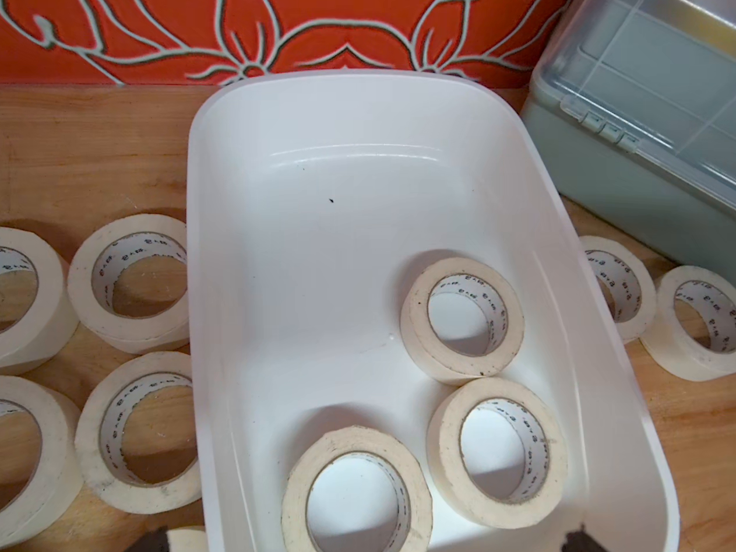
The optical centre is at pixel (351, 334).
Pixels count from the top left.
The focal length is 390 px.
The cream masking-tape roll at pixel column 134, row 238's position minus the fingertip position, in camera axes x right, y down, z forward, units of centimeters: what is it?
(-20.4, -12.7, 26.0)

